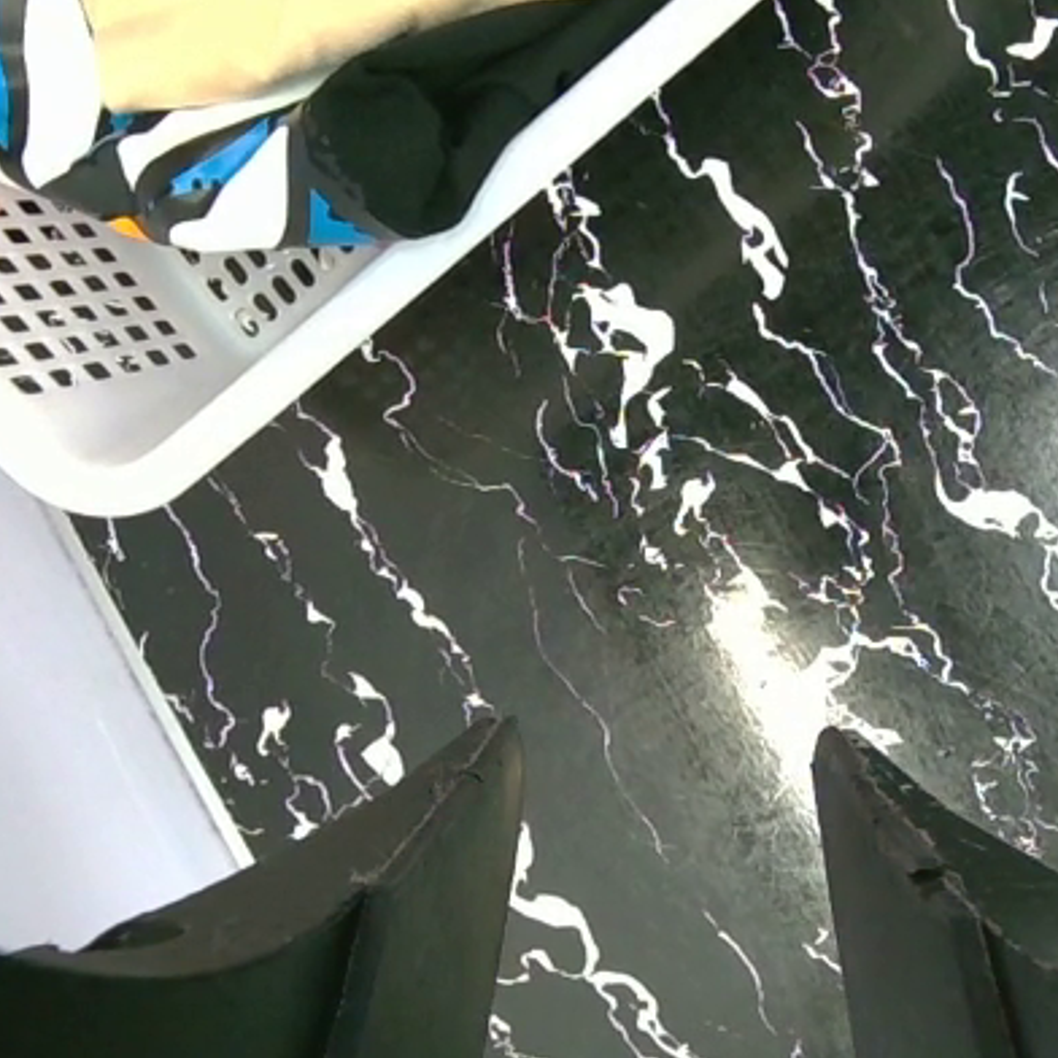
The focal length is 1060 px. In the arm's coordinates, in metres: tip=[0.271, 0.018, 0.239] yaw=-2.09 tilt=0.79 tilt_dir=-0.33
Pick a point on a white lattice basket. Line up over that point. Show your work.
White lattice basket: at (103, 360)
Spot straight below the gripper: (789, 618)
Gap right in the image: about -0.216 m
Gap up in the image: about 0.082 m
Image right, in the arm's axes = (cos(yaw), sin(yaw)) = (cos(-2.09), sin(-2.09)) = (-0.496, -0.868)
Image up, in the arm's axes = (-sin(yaw), cos(yaw)) = (0.868, -0.496)
Move = gap right * image right + gap up * image up = -0.216 * (-0.496, -0.868) + 0.082 * (0.868, -0.496) = (0.178, 0.147) m
New position = tip + move = (0.271, 0.018) + (0.178, 0.147) = (0.449, 0.165) m
Length of the move = sqrt(0.178^2 + 0.147^2) = 0.231 m
Lined up already (within 0.02 m)? 0.231 >= 0.02, so no
